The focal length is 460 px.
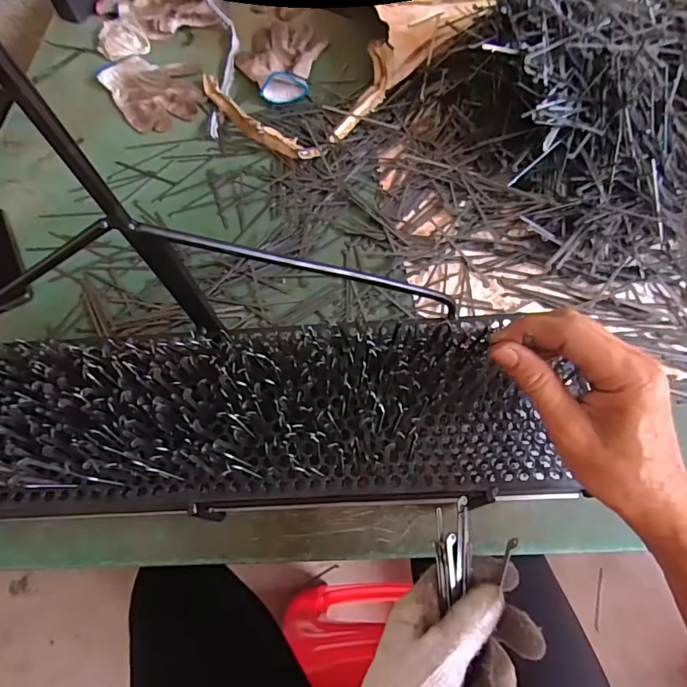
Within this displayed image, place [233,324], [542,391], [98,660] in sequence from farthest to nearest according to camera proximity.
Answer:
1. [98,660]
2. [233,324]
3. [542,391]

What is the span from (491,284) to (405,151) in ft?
0.753

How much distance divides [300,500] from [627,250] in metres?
0.438

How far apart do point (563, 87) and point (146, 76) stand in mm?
607

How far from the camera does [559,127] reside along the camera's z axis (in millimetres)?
526

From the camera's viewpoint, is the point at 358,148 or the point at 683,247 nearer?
the point at 683,247

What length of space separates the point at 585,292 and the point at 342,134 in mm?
377

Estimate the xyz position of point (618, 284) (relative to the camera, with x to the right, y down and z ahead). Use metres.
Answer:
(0.303, -0.064, 0.509)

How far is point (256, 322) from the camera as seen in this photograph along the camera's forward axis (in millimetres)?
510

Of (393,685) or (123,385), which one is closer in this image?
(393,685)

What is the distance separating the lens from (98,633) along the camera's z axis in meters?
0.916

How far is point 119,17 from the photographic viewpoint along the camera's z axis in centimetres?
79.2

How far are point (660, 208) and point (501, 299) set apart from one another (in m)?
0.195

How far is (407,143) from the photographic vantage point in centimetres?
63.0

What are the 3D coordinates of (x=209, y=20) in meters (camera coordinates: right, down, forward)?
(-0.230, -0.554, 0.795)

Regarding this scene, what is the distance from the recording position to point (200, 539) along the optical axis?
405 millimetres

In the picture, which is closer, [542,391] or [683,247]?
[542,391]

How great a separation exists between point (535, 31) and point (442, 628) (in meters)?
0.600

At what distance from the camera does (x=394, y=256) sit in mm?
546

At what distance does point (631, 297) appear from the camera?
502mm

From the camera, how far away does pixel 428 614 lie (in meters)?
0.295

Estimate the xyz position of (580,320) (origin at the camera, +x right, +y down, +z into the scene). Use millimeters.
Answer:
(125, -12, 244)

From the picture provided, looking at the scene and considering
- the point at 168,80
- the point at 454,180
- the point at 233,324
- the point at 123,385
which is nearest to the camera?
the point at 123,385
